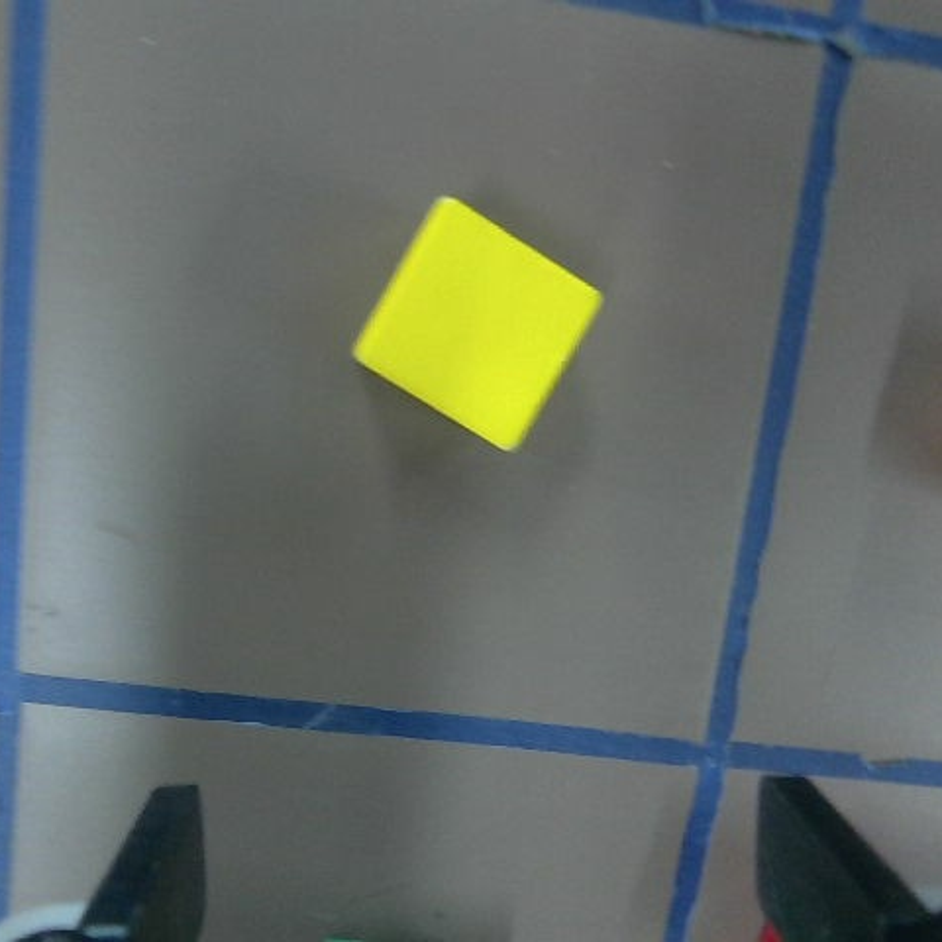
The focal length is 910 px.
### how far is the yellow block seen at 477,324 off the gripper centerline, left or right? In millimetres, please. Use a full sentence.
The left/right gap between the gripper fingers and the yellow block seen at 477,324 measures 9 millimetres right.

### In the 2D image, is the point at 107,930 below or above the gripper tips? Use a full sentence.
The point at 107,930 appears below the gripper tips in the 2D image.

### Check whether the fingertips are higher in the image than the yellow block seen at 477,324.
No.

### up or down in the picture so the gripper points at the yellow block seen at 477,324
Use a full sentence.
To aim directly at the yellow block seen at 477,324, the end effector must shift, in its own camera frame, up.

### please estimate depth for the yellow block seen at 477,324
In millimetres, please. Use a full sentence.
Along the camera's viewing axis, the yellow block seen at 477,324 is 271 millimetres out.

